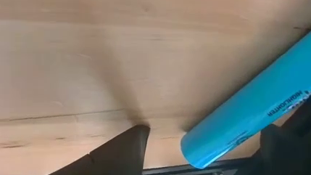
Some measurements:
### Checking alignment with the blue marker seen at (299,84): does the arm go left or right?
right

